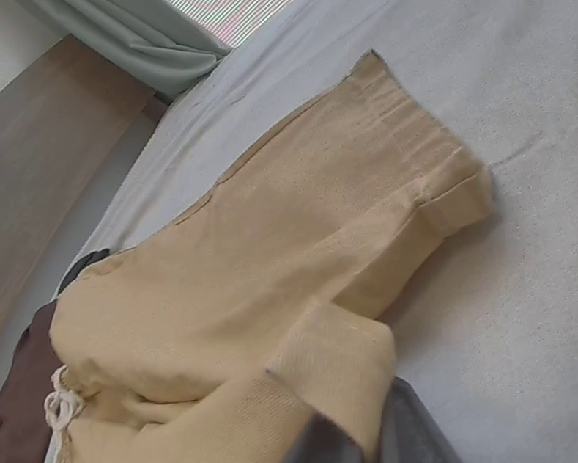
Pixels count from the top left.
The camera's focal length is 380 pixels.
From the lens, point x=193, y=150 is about 61 centimeters away.
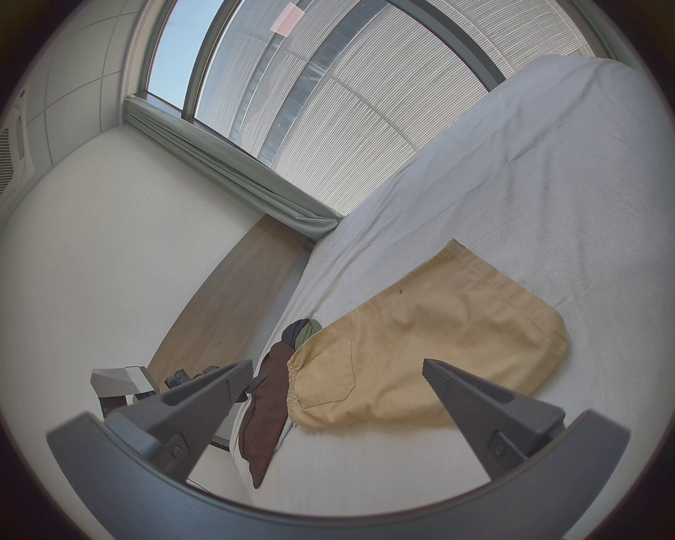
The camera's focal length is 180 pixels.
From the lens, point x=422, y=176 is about 58 centimeters away.
